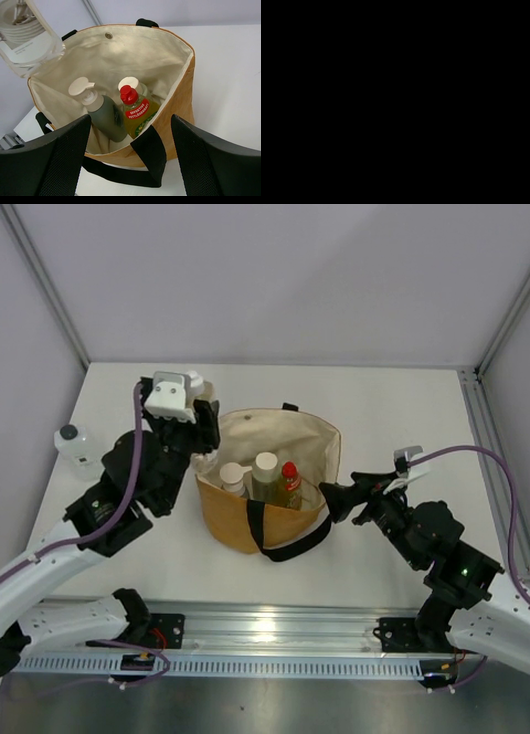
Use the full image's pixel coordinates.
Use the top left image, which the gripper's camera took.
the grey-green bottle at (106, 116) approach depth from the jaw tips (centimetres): 11.8
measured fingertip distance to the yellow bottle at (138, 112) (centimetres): 12.6
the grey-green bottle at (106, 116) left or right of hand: left
